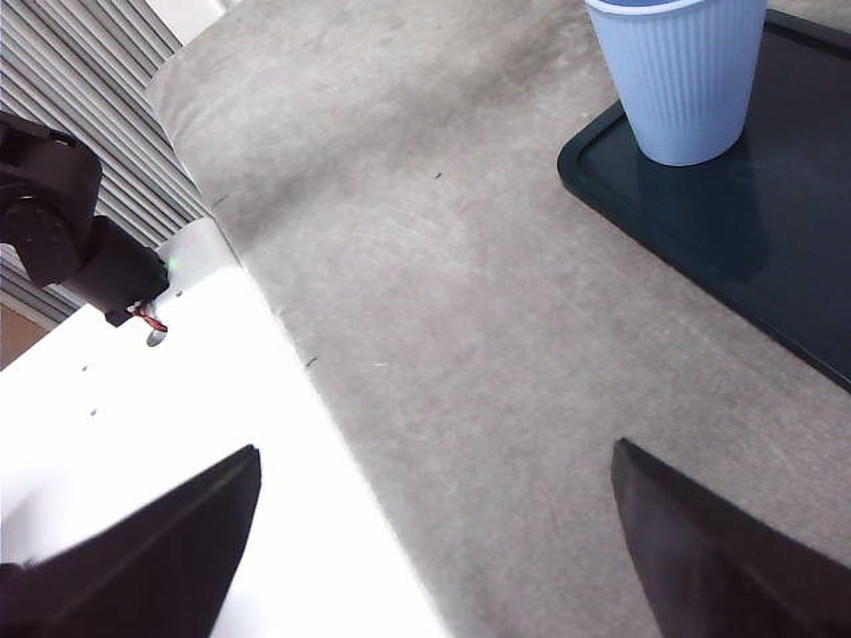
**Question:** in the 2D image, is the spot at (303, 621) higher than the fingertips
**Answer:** no

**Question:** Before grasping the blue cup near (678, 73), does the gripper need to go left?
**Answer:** no

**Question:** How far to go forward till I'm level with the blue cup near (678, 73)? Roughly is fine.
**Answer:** around 19 cm

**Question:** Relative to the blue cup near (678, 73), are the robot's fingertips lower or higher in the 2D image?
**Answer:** lower

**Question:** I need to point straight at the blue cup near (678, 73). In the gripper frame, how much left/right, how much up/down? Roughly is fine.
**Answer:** right: 11 cm / up: 8 cm

